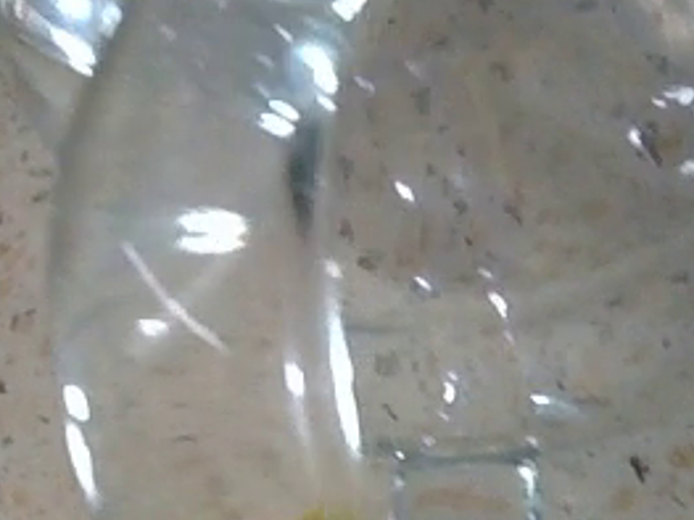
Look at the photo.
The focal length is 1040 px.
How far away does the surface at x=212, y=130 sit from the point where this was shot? 161 millimetres.
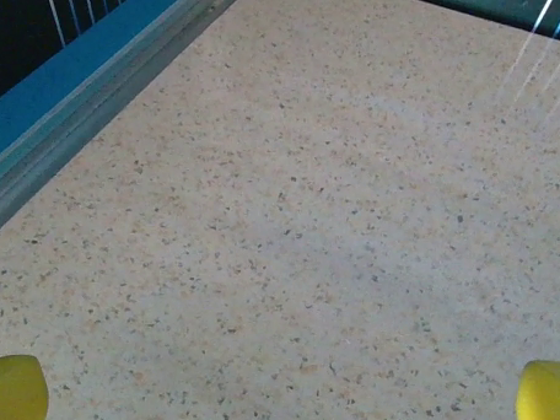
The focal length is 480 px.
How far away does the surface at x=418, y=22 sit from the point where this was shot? 417 millimetres.
